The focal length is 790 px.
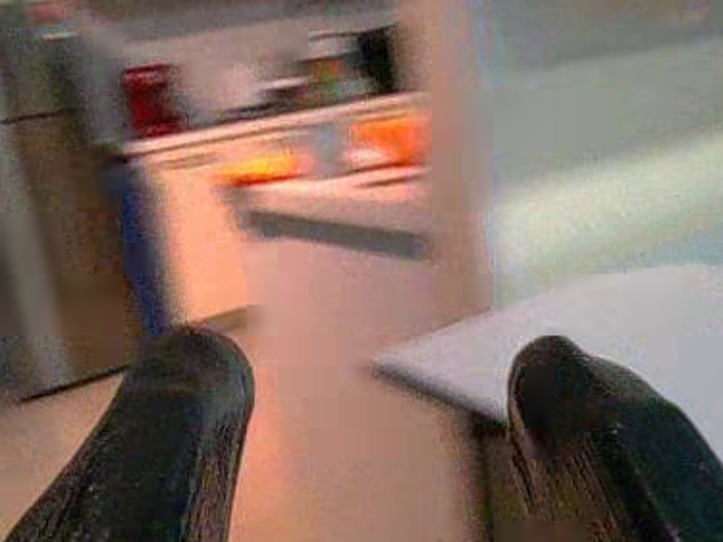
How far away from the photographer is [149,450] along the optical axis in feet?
0.222

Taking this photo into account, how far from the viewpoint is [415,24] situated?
719mm

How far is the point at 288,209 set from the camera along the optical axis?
105.0 cm

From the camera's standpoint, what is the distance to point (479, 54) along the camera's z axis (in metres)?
0.674

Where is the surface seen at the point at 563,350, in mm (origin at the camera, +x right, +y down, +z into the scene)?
(25, 10, 98)

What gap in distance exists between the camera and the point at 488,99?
68.7cm

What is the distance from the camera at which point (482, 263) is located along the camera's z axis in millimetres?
726

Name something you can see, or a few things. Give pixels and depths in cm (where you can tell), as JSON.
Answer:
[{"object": "tall steel refrigerator", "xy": [10, 161]}, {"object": "white kitchen counter", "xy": [330, 199], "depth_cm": 95.2}]

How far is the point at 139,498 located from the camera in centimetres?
6.3

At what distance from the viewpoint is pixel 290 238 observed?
108.7 centimetres
